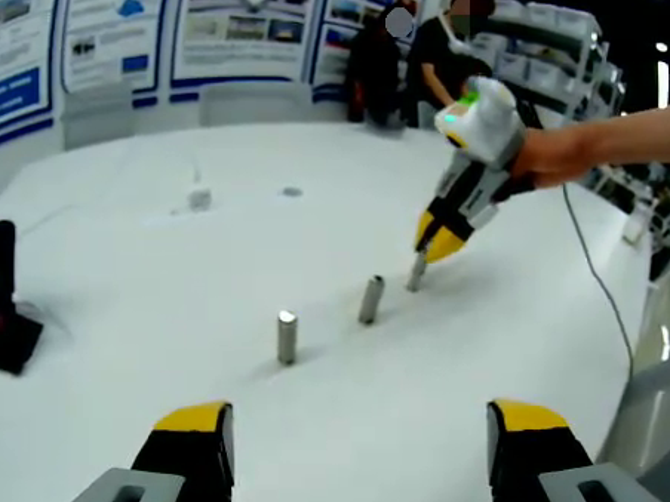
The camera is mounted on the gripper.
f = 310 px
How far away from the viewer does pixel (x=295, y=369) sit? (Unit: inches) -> 10.2 in
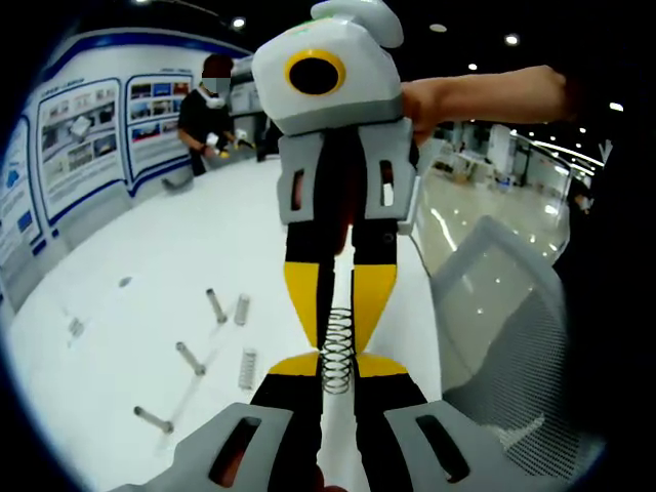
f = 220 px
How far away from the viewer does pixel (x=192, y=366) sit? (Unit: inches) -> 7.3 in
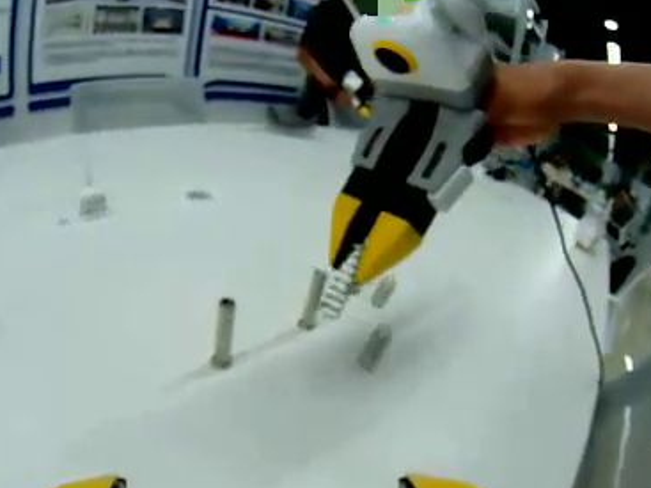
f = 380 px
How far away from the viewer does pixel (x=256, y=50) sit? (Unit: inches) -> 91.4 in
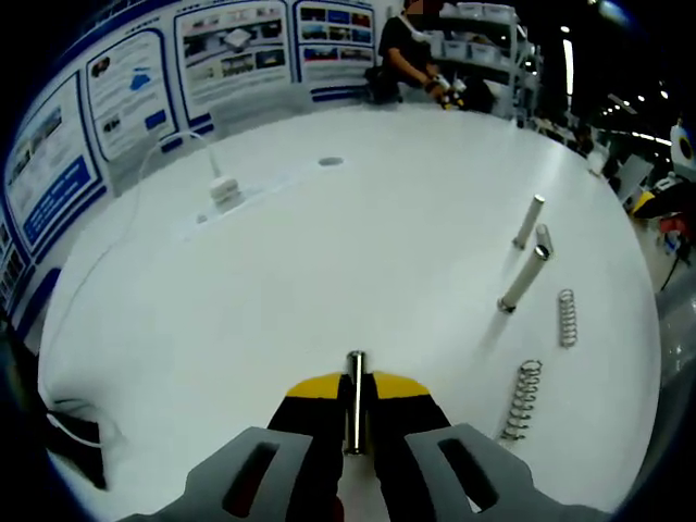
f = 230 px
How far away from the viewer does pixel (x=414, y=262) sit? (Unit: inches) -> 7.2 in
